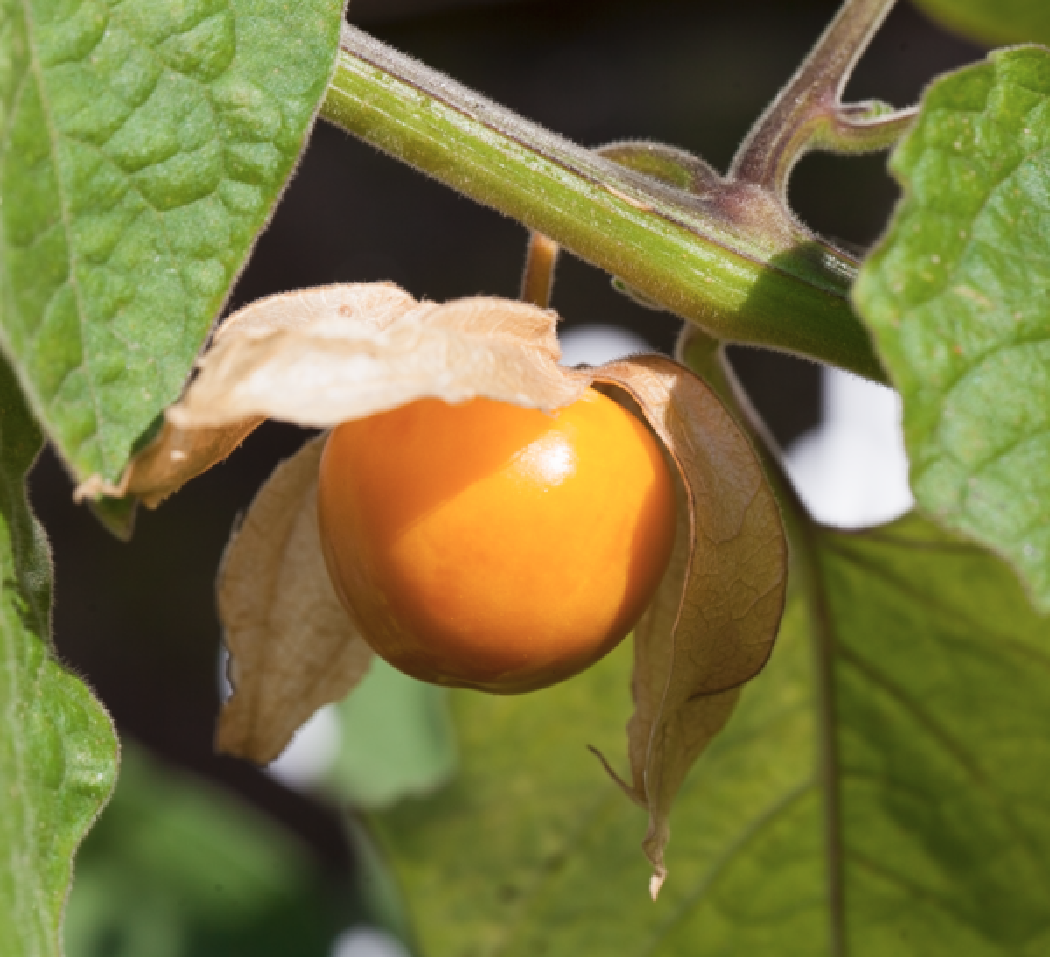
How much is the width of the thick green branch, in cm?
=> Somewhere near 0.5 cm.
